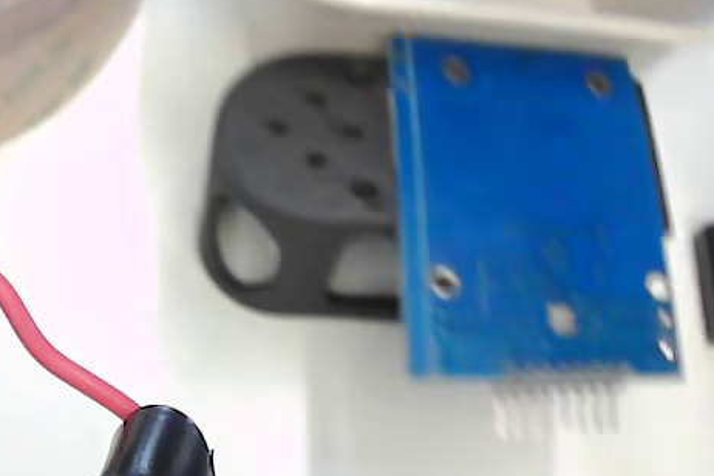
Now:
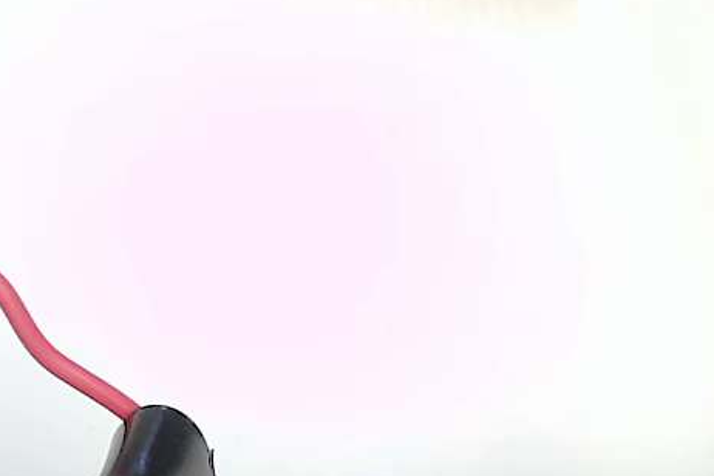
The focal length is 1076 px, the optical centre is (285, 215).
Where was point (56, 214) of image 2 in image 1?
out of view
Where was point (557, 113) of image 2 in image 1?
out of view
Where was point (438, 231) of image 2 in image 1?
out of view
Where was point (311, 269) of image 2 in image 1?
out of view
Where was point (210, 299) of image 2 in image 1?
out of view
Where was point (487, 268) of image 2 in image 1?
out of view
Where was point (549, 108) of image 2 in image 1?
out of view
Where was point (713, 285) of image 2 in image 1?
out of view
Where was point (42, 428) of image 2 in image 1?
out of view
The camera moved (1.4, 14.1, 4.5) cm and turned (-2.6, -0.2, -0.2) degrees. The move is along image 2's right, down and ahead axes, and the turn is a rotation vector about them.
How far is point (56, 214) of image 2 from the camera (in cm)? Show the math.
Match in image 1: out of view, so can't triangulate
Depth ≈ 25.8 cm
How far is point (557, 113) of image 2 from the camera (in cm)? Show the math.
Match in image 1: out of view, so can't triangulate
Depth ≈ 29.2 cm
